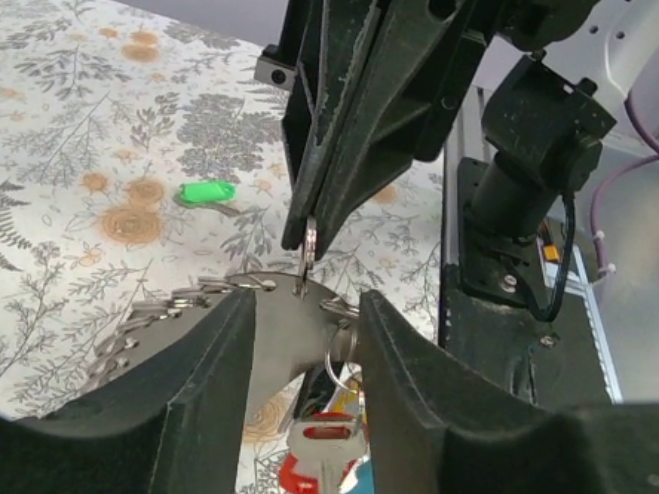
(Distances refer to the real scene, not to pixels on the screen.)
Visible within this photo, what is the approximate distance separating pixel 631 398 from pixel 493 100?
0.779 feet

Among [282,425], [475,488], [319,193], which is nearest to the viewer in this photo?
[475,488]

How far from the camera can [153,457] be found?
2.39 inches

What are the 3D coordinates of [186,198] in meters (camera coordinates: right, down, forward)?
(-0.112, -0.038, 0.446)

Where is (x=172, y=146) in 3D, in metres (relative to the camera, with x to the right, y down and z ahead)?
(-0.137, -0.088, 0.498)

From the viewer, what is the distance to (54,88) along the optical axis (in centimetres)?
51.9

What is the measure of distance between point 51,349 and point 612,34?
409 mm

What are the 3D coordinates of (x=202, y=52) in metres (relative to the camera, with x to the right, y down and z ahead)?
(-0.145, -0.221, 0.645)

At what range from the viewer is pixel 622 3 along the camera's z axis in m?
0.383

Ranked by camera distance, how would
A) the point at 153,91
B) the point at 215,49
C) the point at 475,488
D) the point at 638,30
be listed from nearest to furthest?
the point at 475,488, the point at 638,30, the point at 153,91, the point at 215,49

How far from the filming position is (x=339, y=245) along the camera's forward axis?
456 mm

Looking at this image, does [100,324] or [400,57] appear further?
[100,324]

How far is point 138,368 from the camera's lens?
9.3cm

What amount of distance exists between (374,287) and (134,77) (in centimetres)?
33.3

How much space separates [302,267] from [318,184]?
0.023 meters

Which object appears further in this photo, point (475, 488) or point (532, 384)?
point (532, 384)

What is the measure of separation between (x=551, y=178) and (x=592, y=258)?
13.2 cm

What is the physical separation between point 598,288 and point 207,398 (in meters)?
0.478

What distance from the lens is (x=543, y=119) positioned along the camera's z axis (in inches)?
16.33

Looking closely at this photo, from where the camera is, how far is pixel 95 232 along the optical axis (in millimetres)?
399

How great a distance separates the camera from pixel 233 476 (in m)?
0.118

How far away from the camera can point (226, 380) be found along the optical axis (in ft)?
0.351
